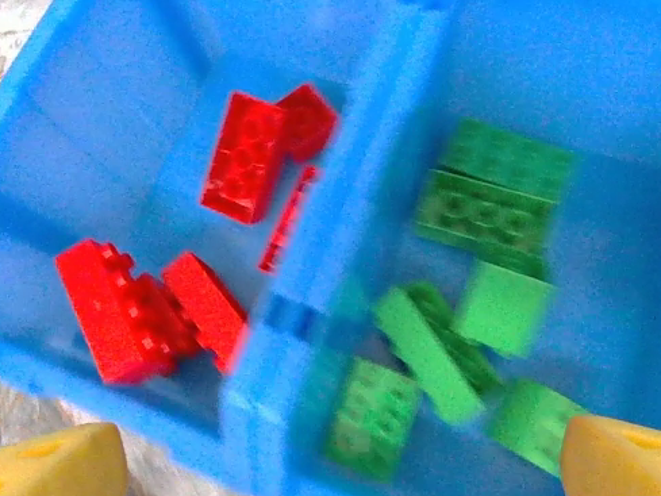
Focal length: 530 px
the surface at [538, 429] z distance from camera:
22.5 cm.
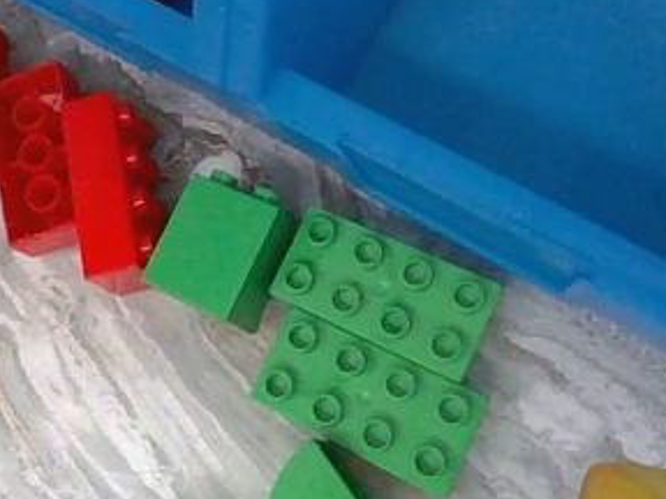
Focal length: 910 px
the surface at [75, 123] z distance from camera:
29.7 cm.
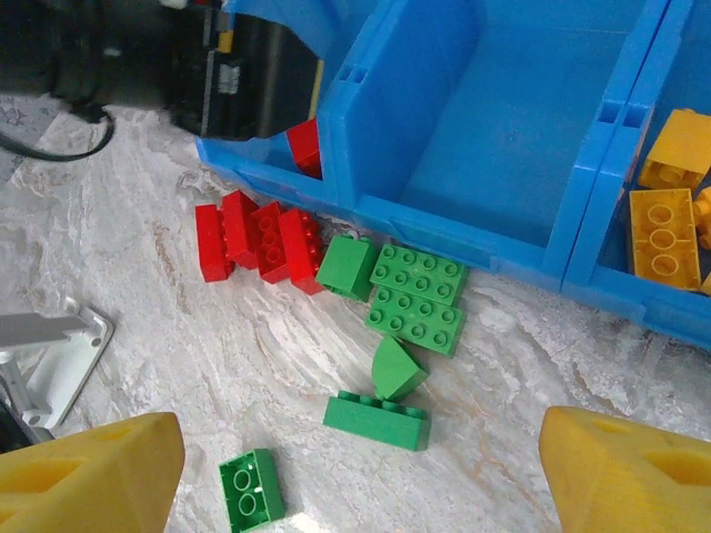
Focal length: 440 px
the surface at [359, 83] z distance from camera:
26.8 cm.
